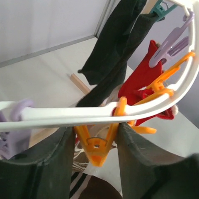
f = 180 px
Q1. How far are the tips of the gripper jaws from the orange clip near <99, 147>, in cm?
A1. About 2.5 cm straight-line.

